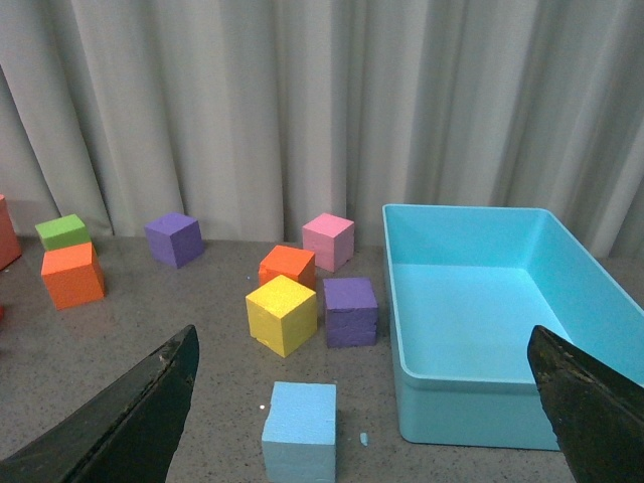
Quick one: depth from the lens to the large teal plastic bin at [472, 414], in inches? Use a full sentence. Along the camera's viewing axis, the large teal plastic bin at [472, 414] is 13.1 inches out.
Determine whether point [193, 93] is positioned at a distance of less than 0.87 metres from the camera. yep
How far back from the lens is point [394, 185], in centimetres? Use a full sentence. Point [394, 185] sits 66.2 centimetres from the camera.
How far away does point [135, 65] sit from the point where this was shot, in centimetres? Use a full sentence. The distance from the camera to point [135, 65] is 56.0 centimetres.
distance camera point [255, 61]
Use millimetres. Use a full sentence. Point [255, 61] is at a depth of 561 millimetres.
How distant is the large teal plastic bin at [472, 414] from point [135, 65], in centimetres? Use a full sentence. Going straight from point [135, 65] to the large teal plastic bin at [472, 414] covers 59.9 centimetres.
